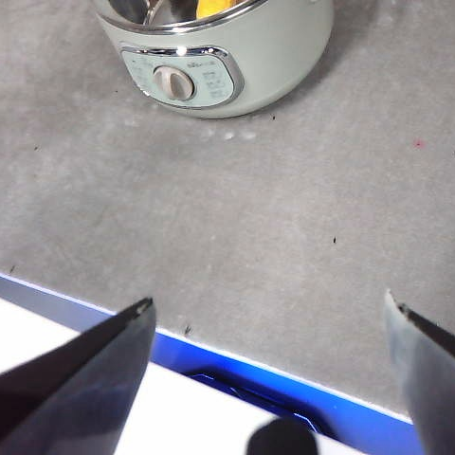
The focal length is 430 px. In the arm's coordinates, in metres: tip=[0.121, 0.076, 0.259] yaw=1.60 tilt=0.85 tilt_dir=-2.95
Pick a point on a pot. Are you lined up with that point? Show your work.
Pot: at (218, 57)
Spot straight below the gripper: (328, 392)
Error right in the image: about -0.080 m
Error up in the image: about 0.275 m
Image right, in the arm's axes = (cos(yaw), sin(yaw)) = (cos(1.60), sin(1.60)) = (-0.029, 1.000)
Image up, in the arm's axes = (-sin(yaw), cos(yaw)) = (-1.000, -0.029)
Move = error right * image right + error up * image up = -0.080 * (-0.029, 1.000) + 0.275 * (-1.000, -0.029) = (-0.273, -0.088) m
Goal = tip + move = (0.121, 0.076) + (-0.273, -0.088) = (-0.152, -0.012) m
Distance to move = sqrt((-0.273)^2 + (-0.088)^2) = 0.287 m
Lined up (within 0.02 m)? 0.287 >= 0.02, so no
